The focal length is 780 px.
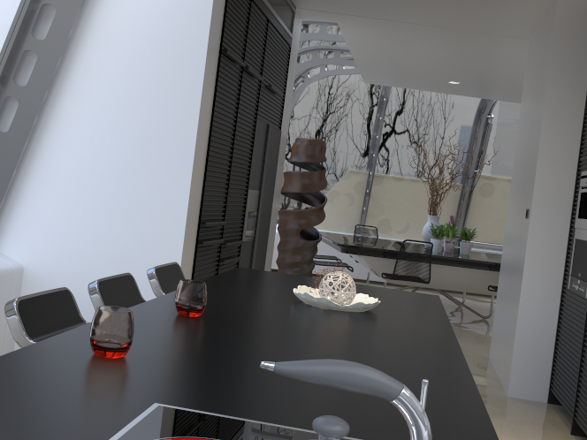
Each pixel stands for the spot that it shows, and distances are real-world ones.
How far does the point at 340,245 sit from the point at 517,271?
3.13 m

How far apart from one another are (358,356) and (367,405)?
496mm

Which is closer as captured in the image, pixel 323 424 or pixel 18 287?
pixel 323 424

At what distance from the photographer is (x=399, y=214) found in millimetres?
12731

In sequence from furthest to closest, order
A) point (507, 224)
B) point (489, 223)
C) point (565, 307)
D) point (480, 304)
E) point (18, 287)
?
point (489, 223)
point (480, 304)
point (507, 224)
point (565, 307)
point (18, 287)

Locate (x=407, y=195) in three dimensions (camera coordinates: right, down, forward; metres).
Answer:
(1.81, -0.39, 12.64)

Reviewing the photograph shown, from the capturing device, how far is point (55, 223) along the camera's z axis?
4.64 metres

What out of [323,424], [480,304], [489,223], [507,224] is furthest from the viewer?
[489,223]

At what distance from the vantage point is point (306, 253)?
7.82 meters

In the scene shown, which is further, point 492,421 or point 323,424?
point 492,421

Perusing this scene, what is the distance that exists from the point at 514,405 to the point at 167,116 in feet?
10.2

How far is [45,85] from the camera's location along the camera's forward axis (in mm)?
4549

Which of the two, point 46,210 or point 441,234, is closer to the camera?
point 46,210

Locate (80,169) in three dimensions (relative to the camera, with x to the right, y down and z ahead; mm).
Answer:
(-1266, -302, 4613)

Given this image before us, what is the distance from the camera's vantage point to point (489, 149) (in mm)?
12520

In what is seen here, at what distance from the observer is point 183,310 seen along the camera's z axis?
2.36 m

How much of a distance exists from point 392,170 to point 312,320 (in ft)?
33.2

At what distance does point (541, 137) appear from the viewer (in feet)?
18.6

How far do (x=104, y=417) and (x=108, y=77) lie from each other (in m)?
3.56

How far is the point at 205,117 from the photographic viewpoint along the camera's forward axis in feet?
15.2

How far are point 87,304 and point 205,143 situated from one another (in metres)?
1.19

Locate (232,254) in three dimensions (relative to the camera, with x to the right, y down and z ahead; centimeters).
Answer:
(-45, 25, 574)

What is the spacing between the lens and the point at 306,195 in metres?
8.17
